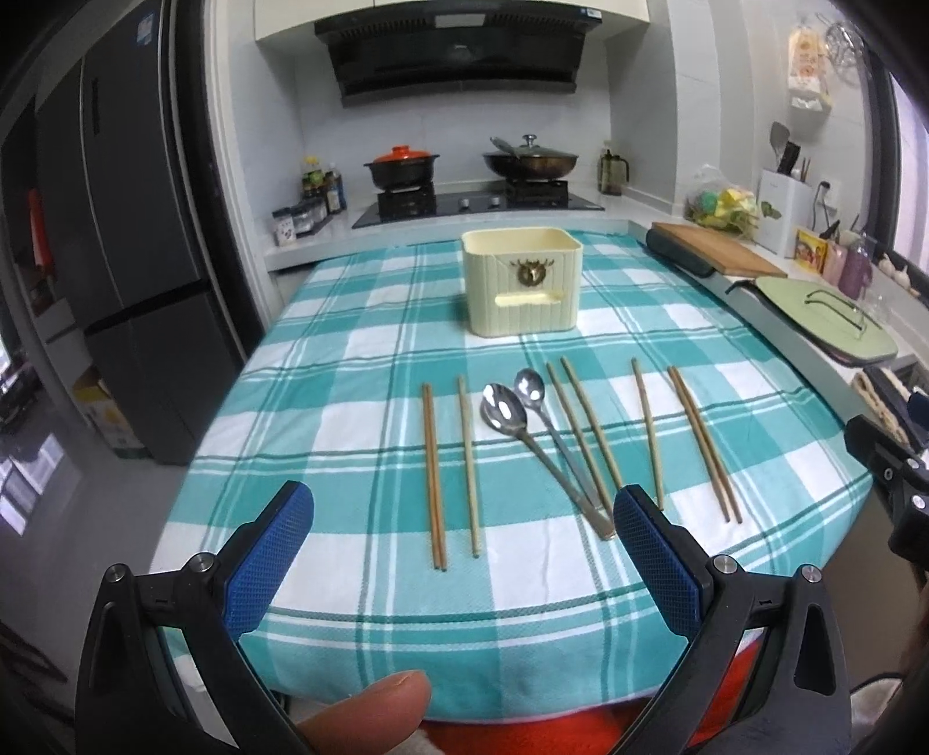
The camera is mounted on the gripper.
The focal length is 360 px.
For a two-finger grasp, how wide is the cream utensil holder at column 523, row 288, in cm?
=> 15.9
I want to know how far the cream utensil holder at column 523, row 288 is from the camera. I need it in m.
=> 0.463
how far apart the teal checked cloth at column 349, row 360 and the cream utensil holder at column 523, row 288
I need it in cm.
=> 26.1
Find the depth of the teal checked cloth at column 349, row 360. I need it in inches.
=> 19.4
